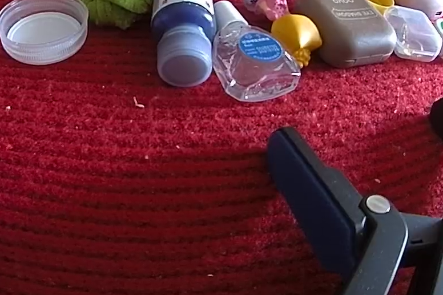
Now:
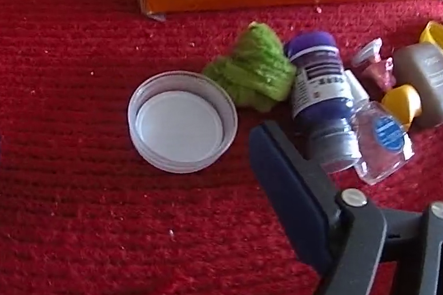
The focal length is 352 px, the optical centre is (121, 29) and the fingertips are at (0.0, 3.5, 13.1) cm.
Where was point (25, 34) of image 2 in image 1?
out of view
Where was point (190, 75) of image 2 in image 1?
out of view
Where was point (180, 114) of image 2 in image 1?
[48, 26]
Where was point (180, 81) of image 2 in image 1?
[54, 2]
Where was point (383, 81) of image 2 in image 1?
[273, 14]
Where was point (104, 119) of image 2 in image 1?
out of view
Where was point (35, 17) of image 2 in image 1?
out of view
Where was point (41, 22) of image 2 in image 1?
out of view
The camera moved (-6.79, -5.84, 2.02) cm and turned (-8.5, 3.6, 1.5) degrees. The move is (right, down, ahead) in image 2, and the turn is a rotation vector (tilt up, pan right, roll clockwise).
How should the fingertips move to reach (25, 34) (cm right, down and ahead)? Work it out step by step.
Same point in image 1: out of view, so can't triangulate
Estimated depth ≈ 16.9 cm
Right of the camera = (x - centre x) · depth / focal length = (25 - 121) · 16.9 / 352 = -4.6 cm
Down from the camera = (y - centre y) · depth / focal length = (34 - 29) · 16.9 / 352 = 0.2 cm
Offset = (right, down, depth) - fingertips = (-4.6, 0.2, 16.9) - (0.0, 3.5, 13.1) = (-4.6, -3.3, 3.8) cm
Would closing now pinch that exact spot? no
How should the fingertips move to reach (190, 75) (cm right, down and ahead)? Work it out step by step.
Same point in image 1: out of view, so can't triangulate
Estimated depth ≈ 14.0 cm
Right of the camera = (x - centre x) · depth / focal length = (190 - 121) · 14.0 / 352 = 2.7 cm
Down from the camera = (y - centre y) · depth / focal length = (75 - 29) · 14.0 / 352 = 1.8 cm
Offset = (right, down, depth) - fingertips = (2.7, 1.8, 14.0) - (0.0, 3.5, 13.1) = (2.7, -1.7, 0.9) cm
Would closing now pinch that exact spot? maybe
